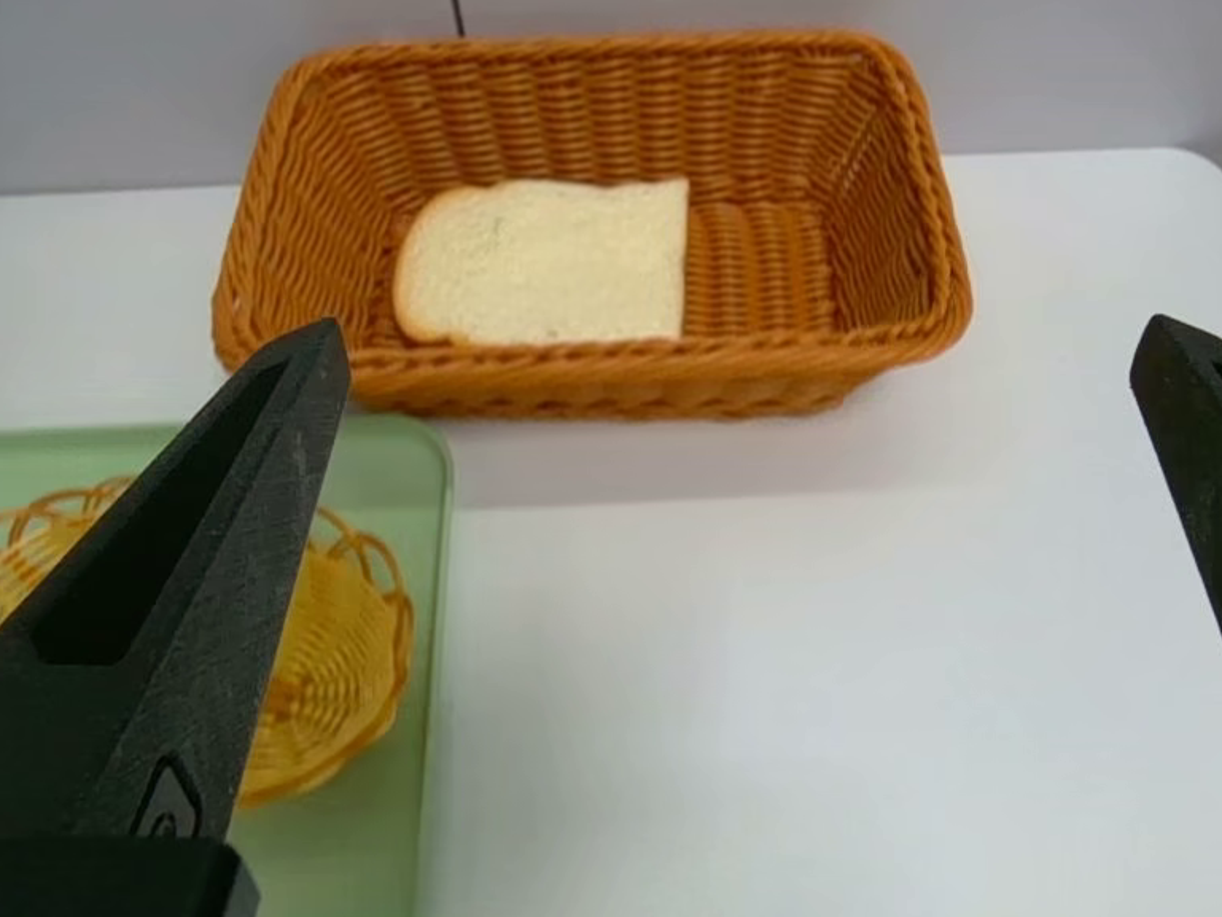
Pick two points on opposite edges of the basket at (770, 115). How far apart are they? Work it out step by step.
True span ≈ 29.4 cm
Opposite edges: (230, 238), (952, 219)
Apparent span = √((952 − 230)² + (238 − 219)²) = 722 px
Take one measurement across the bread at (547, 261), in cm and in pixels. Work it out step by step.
True span ≈ 13.3 cm
Opposite edges: (396, 263), (684, 260)
Apparent span = √((684 − 396)² + (263 − 260)²) = 288 px
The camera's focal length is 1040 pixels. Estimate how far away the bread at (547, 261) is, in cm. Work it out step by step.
Depth = focal length × true span ÷ apparent span = 1040 × 13.3 ÷ 288 = 48.0 cm
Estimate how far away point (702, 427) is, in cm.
46.9
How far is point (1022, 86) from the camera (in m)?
0.531
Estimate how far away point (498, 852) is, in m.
0.366
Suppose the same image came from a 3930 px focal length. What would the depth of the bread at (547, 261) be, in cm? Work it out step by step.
Depth = focal length × true span ÷ apparent span = 3930 × 13.3 ÷ 288 = 181.5 cm
